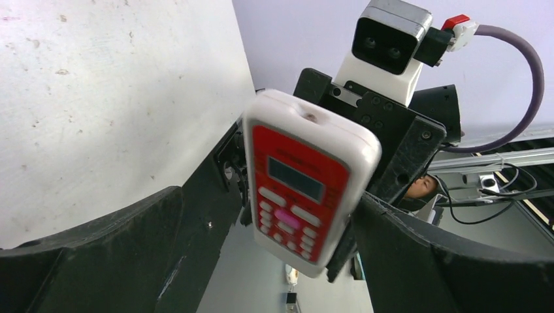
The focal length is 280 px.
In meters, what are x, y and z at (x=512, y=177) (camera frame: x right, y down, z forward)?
(0.645, 0.048, 0.759)

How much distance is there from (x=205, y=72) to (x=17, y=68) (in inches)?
11.38

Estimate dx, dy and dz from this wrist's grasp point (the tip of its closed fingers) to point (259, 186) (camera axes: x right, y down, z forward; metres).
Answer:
(-0.003, -0.004, -0.005)

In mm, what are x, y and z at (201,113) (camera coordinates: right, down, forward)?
(-111, -70, 425)

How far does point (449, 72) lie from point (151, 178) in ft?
2.584

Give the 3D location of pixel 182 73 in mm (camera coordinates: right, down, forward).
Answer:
(-127, -119, 385)

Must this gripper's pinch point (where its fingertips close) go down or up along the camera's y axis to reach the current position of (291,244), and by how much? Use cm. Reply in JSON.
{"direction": "down", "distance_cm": 3.3}

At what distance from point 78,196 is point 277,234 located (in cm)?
15.9

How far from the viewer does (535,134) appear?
0.808 m

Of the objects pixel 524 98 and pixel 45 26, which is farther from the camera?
pixel 524 98

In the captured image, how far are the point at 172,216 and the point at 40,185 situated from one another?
0.121 m

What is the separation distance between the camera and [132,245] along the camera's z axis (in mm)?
99

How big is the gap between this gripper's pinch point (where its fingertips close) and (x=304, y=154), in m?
0.045

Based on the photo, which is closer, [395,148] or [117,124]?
[395,148]

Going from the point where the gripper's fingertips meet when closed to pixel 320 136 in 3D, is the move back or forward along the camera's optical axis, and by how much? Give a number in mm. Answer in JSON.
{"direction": "back", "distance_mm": 45}

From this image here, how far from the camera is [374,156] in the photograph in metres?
0.103

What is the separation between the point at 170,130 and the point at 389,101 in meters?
0.251

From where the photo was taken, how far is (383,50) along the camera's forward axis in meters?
0.197

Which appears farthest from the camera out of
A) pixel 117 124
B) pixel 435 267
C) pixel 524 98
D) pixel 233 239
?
pixel 524 98

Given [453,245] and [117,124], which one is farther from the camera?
[117,124]

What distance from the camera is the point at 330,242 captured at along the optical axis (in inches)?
5.74

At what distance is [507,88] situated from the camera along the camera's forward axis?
754mm

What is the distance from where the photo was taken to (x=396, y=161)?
0.191 meters

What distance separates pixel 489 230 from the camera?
2743 millimetres

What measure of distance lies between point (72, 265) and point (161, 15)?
362mm

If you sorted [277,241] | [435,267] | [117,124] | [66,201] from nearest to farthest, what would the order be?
1. [435,267]
2. [277,241]
3. [66,201]
4. [117,124]

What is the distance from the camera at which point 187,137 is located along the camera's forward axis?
0.378m
